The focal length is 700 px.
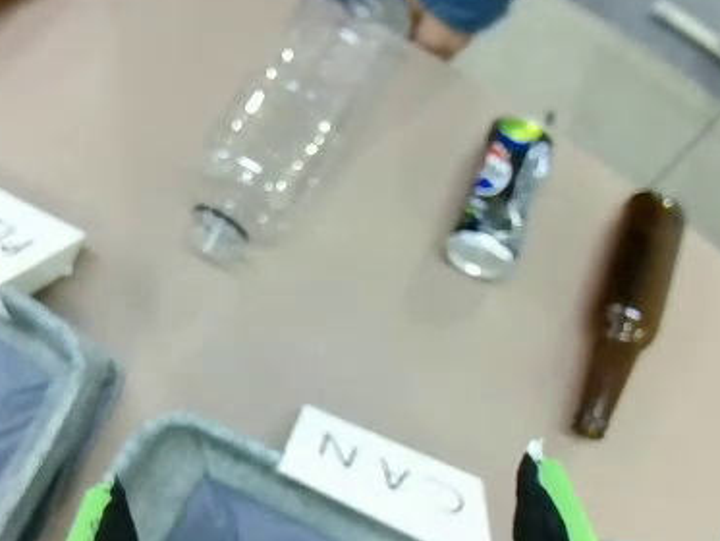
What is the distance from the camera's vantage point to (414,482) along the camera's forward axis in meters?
0.395

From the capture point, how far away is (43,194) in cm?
46.7

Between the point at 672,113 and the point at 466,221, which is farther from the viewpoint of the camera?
the point at 672,113

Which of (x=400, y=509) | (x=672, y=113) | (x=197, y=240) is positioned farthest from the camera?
(x=672, y=113)

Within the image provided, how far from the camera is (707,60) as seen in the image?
1.996 m

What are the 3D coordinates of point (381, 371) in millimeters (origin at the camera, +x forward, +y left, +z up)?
(478, -15, -69)

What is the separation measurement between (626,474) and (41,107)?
0.521m

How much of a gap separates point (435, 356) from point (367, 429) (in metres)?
0.071

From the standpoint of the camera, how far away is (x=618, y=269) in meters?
0.504

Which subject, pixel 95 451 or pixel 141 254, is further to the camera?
pixel 141 254

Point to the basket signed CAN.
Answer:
(170, 449)

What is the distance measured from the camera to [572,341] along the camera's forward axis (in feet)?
1.693

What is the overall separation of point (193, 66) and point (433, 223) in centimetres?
21.9

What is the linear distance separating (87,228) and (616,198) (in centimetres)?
41.8

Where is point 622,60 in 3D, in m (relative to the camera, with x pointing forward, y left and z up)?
(1.972, -0.795, 0.635)

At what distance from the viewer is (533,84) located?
6.122 ft

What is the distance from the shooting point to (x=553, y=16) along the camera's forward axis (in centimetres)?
196.8

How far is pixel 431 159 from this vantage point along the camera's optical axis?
1.766 feet
